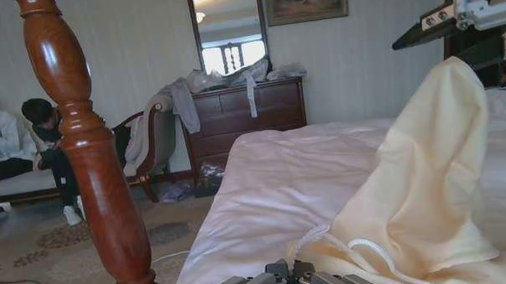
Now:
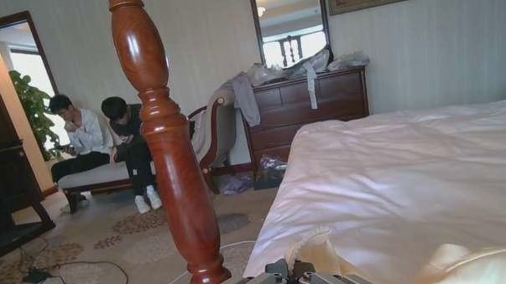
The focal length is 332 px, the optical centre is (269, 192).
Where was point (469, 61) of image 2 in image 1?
[395, 76]
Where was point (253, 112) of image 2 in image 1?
[192, 119]
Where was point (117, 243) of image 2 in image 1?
[42, 259]
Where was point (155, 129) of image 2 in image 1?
[77, 144]
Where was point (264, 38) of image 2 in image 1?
[204, 44]
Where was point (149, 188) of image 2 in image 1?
[79, 198]
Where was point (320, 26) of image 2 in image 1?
[259, 35]
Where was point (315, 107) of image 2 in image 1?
[254, 115]
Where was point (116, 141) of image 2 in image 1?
[40, 146]
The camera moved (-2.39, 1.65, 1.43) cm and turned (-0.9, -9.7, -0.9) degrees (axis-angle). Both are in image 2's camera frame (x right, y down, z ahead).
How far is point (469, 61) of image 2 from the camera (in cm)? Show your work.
In image 1: (395, 76)
Lens distortion: small
With the camera's turn undone = (395, 76) rotated by (0.9, 9.7, 0.9) degrees = (468, 63)
Shift in y = 63 - 61 = 2 px, too small to triangulate
Estimated depth ~ 316.5 cm
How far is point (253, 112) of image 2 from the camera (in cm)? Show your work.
In image 1: (192, 119)
Lens distortion: small
With the camera's turn undone = (192, 119) rotated by (0.9, 9.7, 0.9) degrees = (251, 115)
Shift in y = 115 - 112 = 3 px, too small to triangulate
Estimated depth ~ 303.0 cm
